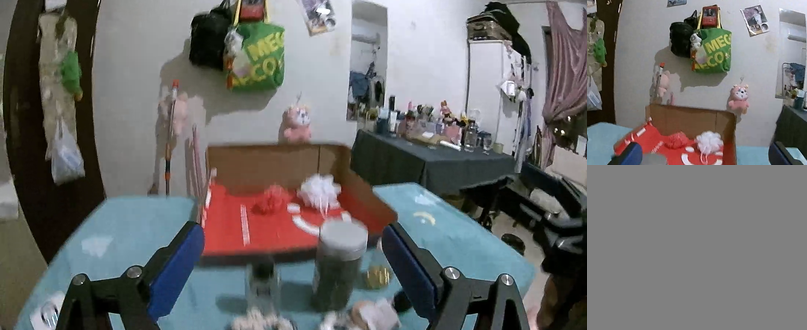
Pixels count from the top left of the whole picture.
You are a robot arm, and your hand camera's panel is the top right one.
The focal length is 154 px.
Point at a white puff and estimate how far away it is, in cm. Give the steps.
Location: (708, 142)
Opposite edges: (697, 147), (720, 137)
Apparent span = √((720 - 697)² + (147 - 137)²) = 25 px
Physical span ≈ 8.8 cm
Distance = focal length · physical span / apparent span = 154 · 8.8 / 25 = 54.2 cm
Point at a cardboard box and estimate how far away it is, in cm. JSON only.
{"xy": [690, 117], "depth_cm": 59.4}
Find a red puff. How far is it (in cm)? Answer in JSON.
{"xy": [676, 139], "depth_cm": 51.7}
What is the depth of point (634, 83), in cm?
152.5
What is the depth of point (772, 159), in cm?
9.9
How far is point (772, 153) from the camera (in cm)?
10.0
